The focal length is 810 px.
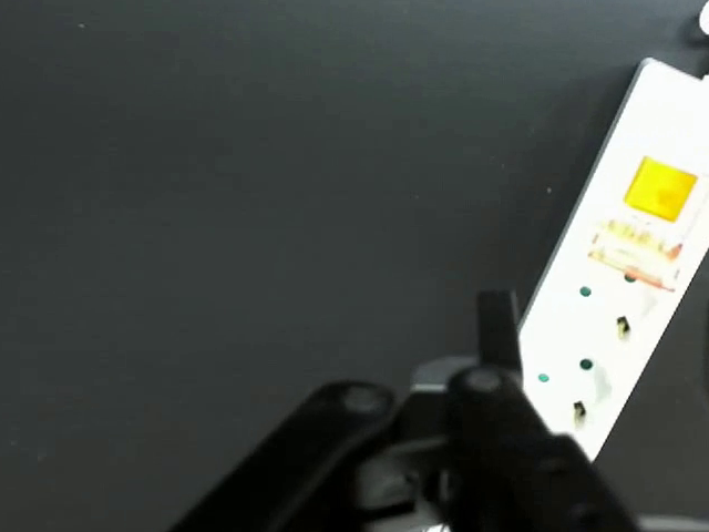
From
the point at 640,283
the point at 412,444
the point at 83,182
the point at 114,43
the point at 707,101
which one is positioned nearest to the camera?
the point at 412,444

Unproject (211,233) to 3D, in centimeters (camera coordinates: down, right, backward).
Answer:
(-1.5, -6.5, -39.0)

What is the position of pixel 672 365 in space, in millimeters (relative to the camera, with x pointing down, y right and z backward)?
(44, 140, -344)

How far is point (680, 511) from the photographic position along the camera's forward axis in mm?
366

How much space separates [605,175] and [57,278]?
0.900ft

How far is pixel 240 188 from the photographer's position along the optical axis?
14.90 inches

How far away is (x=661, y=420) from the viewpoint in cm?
35.4

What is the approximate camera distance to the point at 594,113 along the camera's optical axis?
32.0cm

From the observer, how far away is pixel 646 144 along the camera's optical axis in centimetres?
28.2

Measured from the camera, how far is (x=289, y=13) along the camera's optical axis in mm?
347

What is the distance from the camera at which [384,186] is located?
0.357 meters

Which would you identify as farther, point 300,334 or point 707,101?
point 300,334

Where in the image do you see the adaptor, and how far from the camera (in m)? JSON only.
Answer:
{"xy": [701, 120], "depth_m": 0.274}

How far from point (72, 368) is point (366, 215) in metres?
0.181

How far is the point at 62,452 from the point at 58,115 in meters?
0.181

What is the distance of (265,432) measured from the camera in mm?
417

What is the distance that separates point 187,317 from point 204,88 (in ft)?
0.366

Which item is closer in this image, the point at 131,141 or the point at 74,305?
the point at 131,141

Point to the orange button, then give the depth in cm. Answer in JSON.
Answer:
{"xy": [661, 188], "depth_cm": 28.5}
